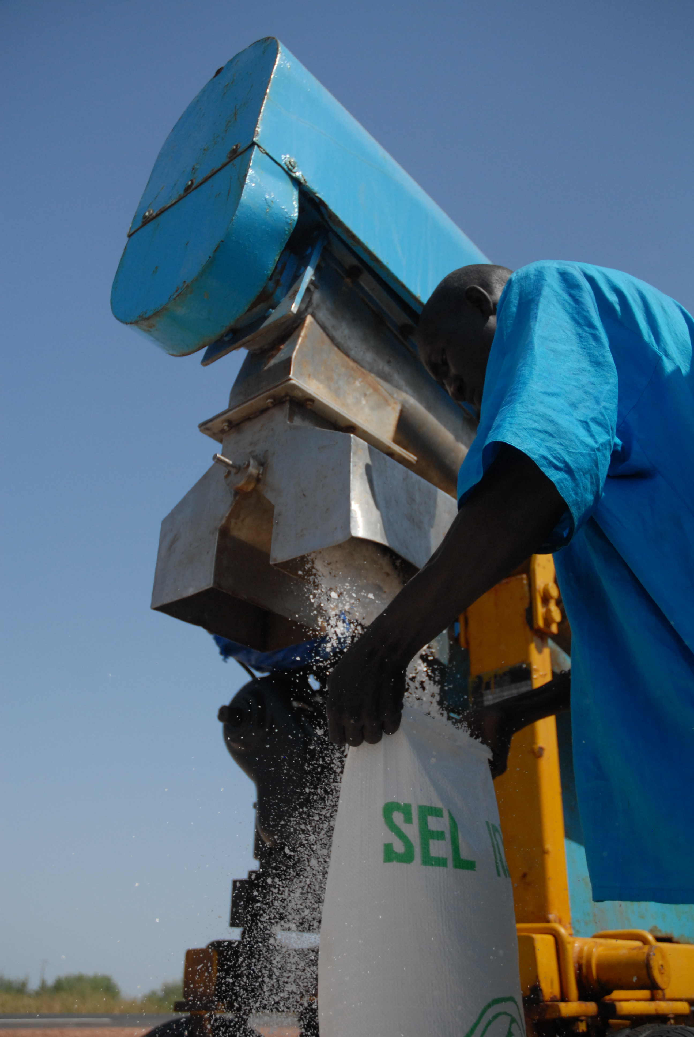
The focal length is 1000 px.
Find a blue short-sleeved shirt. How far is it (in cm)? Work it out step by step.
Pixel: (614, 548)
Endpoints: (573, 262), (656, 900)
Size in the image = sqrt((656 - 573)^2 + (900 - 262)^2) = 643 px
Actual size: about 88.0 cm
Depth = focal length * actual size / size in the image = 1000 * 88.0 / 643 = 136.9 cm
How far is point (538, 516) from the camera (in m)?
1.25
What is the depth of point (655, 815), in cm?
133.8
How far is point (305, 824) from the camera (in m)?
2.09
